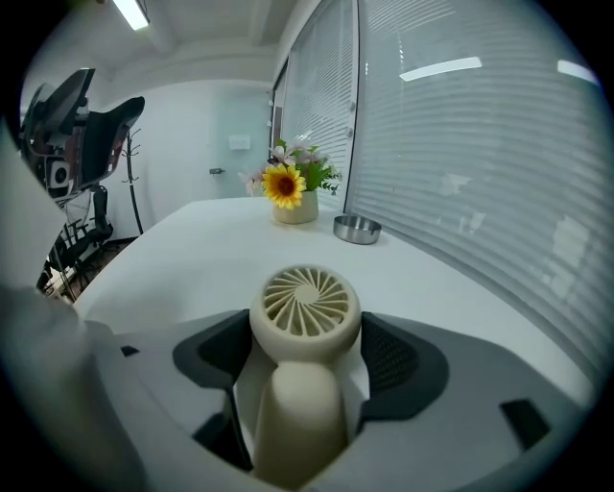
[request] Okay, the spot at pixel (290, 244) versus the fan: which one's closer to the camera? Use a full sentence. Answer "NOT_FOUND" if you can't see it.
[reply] In the comparison between the spot at pixel (290, 244) and the fan, the closer to the camera is the fan.
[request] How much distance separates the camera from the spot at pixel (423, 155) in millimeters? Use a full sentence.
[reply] By my estimate, the spot at pixel (423, 155) is 233 millimeters from the camera.
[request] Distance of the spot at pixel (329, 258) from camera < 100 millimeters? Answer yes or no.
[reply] no
